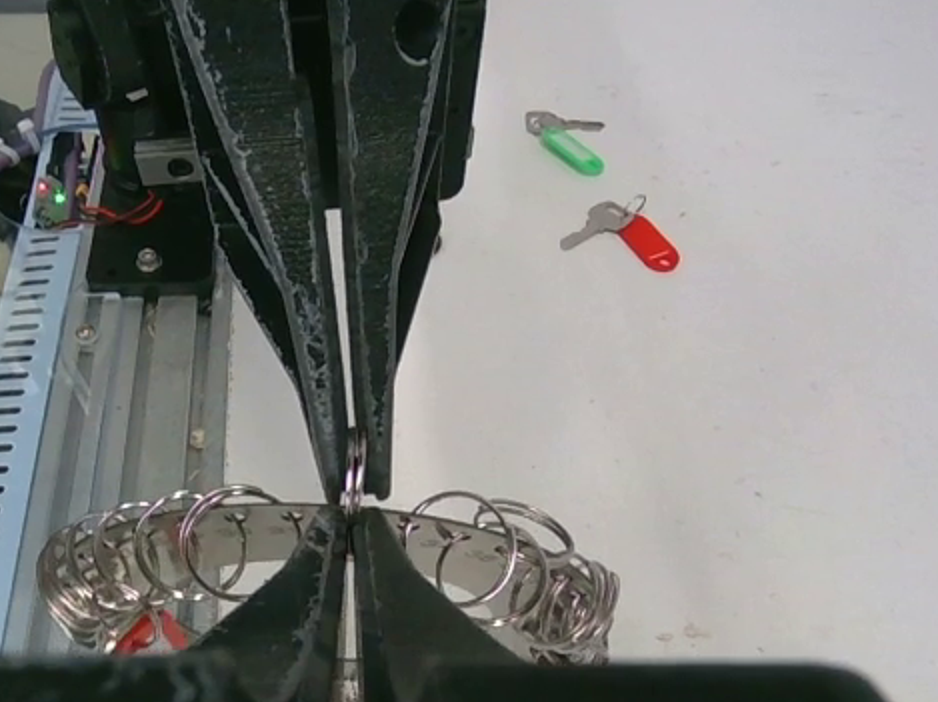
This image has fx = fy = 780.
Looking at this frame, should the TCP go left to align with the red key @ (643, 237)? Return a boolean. False
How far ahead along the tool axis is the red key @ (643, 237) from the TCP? Around 11.8 inches to go.
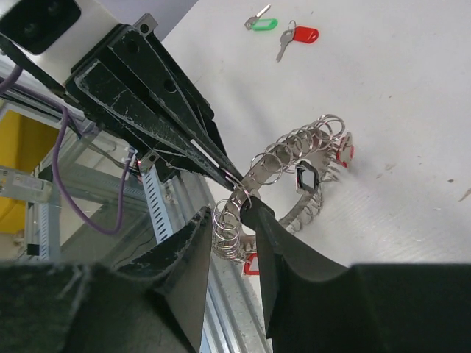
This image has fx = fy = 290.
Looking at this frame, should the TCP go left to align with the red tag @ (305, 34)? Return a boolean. False
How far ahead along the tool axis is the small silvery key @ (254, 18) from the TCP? Around 17.2 inches to go.
